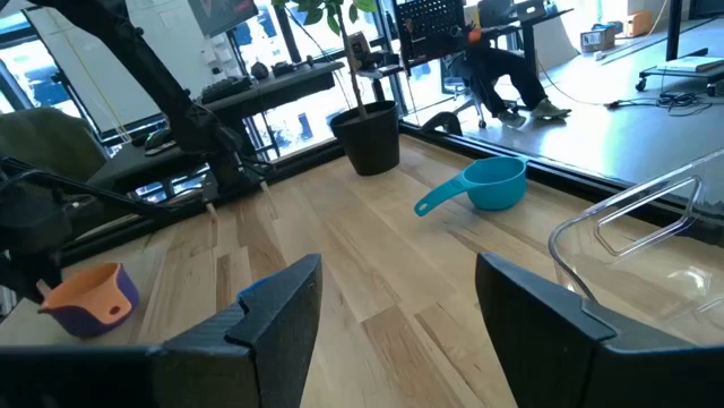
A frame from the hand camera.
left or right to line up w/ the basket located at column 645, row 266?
right
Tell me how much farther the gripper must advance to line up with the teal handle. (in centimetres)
30
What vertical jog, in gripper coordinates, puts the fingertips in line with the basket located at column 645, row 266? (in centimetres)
down 9
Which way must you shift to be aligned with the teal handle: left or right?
right
